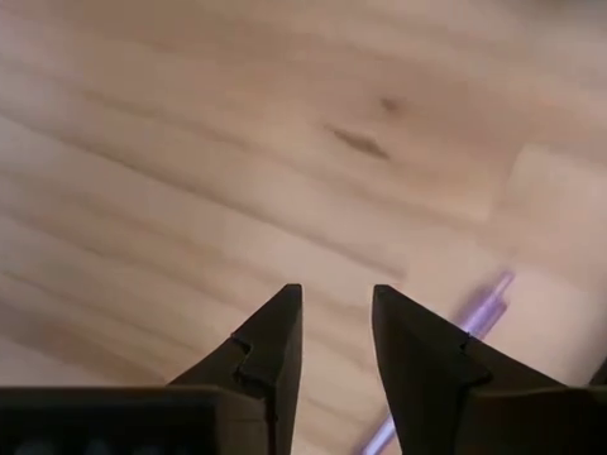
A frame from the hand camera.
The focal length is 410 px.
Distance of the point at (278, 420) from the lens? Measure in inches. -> 2.5 in
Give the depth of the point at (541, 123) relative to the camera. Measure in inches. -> 6.5 in
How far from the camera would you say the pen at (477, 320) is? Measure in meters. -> 0.189 m
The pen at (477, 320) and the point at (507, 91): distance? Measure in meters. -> 0.101 m
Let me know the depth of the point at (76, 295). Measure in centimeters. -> 24.9 cm
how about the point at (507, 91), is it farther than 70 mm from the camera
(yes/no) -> yes
